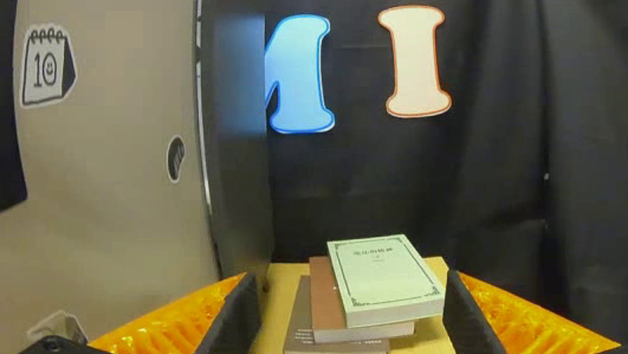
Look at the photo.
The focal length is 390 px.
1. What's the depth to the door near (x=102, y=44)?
18.5 centimetres
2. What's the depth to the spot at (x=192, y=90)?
33.3 centimetres
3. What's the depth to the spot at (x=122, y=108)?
21.8 centimetres
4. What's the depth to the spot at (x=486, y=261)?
89.2 centimetres
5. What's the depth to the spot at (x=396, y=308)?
49.4 centimetres
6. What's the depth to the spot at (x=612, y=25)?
52.5 centimetres
